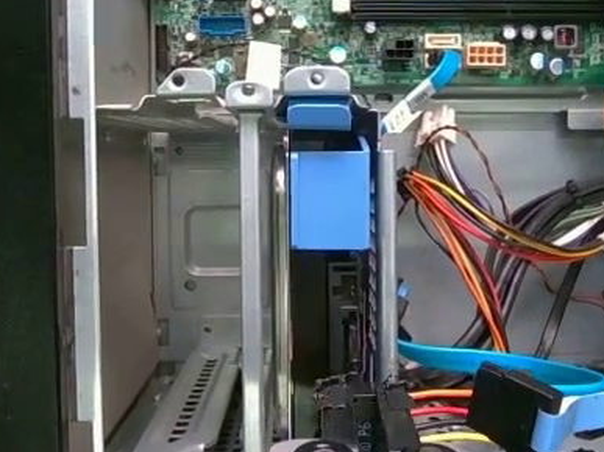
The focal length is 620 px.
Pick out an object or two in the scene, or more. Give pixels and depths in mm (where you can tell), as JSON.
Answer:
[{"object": "disk", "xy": [330, 204], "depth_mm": 164}, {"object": "blue data cable", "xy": [501, 360]}]

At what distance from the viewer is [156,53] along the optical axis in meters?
0.29

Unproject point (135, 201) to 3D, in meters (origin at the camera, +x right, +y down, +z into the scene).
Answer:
(-0.076, -0.011, 0.284)

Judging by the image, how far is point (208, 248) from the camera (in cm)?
32.3

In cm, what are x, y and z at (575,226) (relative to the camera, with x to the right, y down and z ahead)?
(13.3, 0.0, 29.9)

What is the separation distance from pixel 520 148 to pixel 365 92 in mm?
84

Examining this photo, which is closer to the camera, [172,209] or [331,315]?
[331,315]

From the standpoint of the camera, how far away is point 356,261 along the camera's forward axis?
6.69 inches

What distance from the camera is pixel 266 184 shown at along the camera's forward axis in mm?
171

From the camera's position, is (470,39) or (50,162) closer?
(50,162)

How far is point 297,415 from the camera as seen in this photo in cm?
17.5

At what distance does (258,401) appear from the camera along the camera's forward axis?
17.5 centimetres

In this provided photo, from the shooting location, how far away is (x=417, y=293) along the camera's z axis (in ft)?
1.06

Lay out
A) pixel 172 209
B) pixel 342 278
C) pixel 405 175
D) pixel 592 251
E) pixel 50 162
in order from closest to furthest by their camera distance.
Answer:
pixel 50 162 < pixel 342 278 < pixel 592 251 < pixel 405 175 < pixel 172 209

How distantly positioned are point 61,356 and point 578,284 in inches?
10.35

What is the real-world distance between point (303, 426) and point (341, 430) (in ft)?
0.12

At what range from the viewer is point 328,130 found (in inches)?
6.42

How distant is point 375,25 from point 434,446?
8.63 inches
